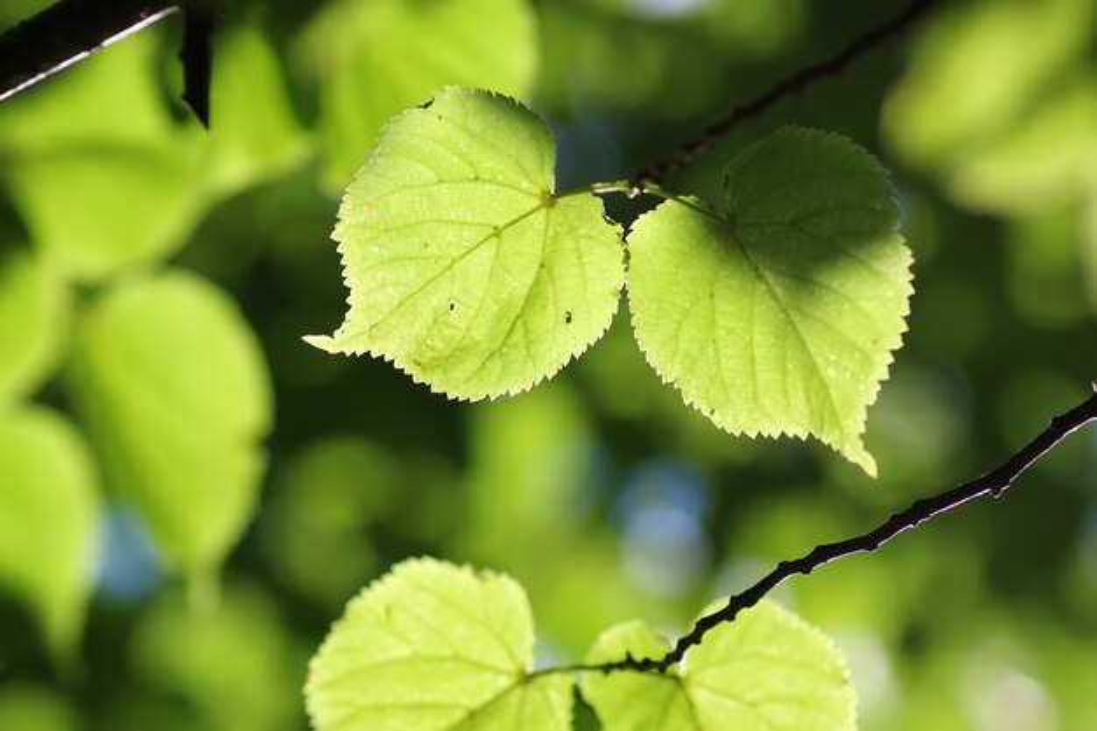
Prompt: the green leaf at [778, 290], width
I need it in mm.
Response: about 53 mm

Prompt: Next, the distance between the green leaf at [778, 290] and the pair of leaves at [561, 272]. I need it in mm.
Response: about 42 mm

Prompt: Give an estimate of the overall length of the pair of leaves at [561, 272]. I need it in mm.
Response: about 109 mm

